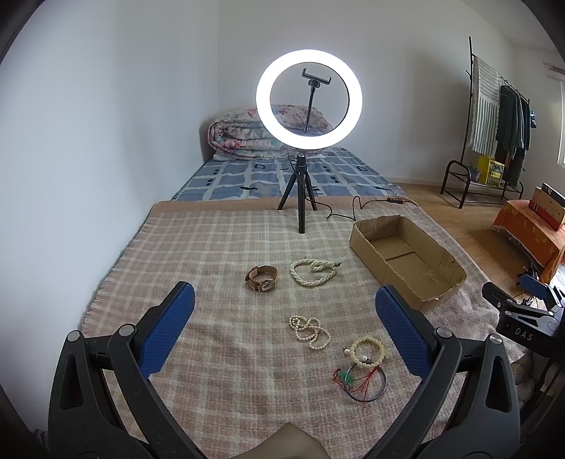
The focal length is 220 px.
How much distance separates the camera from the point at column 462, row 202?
1469 millimeters, roughly.
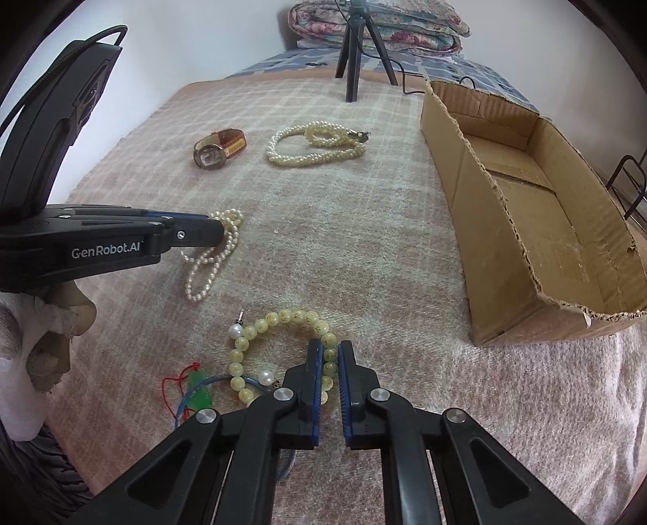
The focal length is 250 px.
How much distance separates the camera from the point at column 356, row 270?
149 millimeters, roughly.
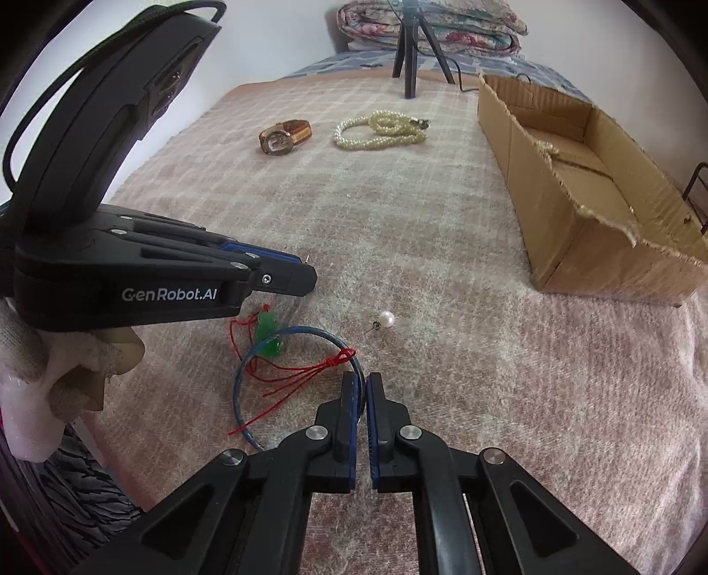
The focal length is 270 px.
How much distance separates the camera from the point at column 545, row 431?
100 millimeters, roughly.
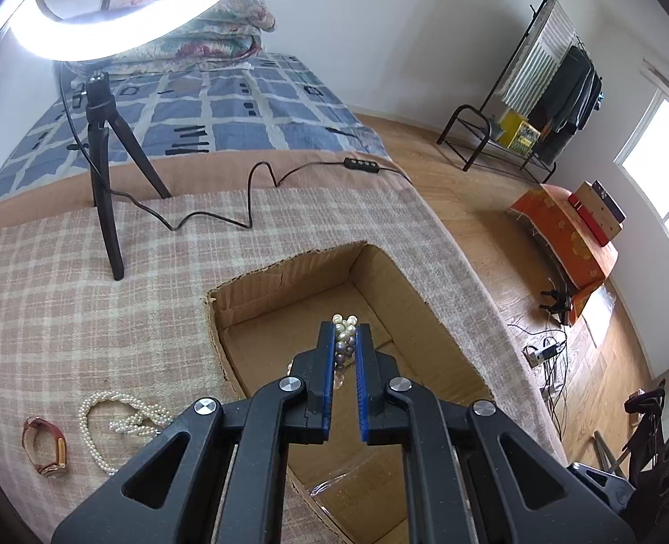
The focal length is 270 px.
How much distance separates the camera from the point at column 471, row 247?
1045 millimeters, roughly.
